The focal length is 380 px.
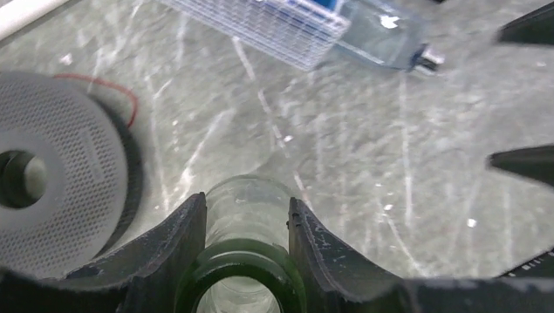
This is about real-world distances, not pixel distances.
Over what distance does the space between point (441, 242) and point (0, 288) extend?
481 mm

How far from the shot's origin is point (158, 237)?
0.317ft

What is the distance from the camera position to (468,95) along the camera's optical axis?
46.2cm

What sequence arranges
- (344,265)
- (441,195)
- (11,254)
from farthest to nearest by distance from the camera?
(441,195) → (11,254) → (344,265)

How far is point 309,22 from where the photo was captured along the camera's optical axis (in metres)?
0.310

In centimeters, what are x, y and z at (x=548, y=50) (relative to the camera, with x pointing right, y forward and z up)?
(34.0, 47.8, 13.3)

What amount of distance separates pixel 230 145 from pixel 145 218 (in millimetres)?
124

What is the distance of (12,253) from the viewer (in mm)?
328

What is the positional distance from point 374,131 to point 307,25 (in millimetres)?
175

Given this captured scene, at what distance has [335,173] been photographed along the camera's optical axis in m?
0.437

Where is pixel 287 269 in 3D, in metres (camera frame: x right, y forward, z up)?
(0.003, 0.114, -0.034)

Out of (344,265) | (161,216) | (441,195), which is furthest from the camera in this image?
(441,195)

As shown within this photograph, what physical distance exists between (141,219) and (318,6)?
283 millimetres

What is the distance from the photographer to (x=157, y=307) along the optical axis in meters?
0.072

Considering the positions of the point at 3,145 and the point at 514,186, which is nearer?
the point at 3,145

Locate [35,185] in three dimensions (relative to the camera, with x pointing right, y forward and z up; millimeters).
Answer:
(-257, 390, -31)

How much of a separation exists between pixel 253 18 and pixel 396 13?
5.69 inches

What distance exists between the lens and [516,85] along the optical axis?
0.471 meters

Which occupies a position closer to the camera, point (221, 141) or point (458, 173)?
point (221, 141)

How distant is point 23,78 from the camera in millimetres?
334

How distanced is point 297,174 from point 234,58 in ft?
0.493

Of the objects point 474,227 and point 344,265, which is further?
point 474,227

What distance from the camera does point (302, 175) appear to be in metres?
0.432
